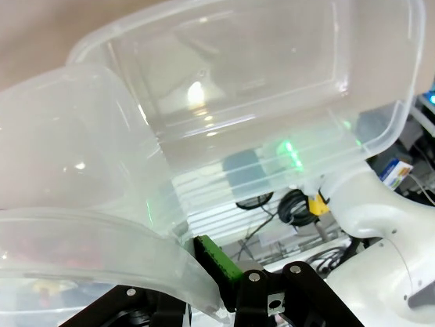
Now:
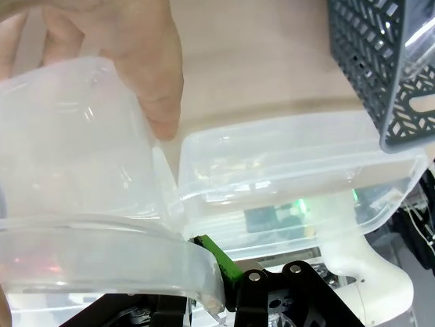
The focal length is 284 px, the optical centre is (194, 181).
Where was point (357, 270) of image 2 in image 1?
[382, 221]
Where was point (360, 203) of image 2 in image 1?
[365, 122]
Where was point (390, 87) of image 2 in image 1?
out of view
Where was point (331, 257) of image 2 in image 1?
[348, 213]
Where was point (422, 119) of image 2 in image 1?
out of view
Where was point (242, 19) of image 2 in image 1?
out of view
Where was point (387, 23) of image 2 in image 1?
out of view
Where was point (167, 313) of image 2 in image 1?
on the gripper
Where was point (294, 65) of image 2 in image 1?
out of view
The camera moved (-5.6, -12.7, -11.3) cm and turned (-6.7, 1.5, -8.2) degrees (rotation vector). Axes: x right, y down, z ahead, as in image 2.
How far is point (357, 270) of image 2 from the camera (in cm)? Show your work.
Match in image 1: (382, 221)
Lens distortion: too large to triangulate
Depth ~ 51.5 cm
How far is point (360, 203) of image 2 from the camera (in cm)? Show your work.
Match in image 1: (365, 122)
Lens distortion: too large to triangulate
Depth ~ 45.2 cm
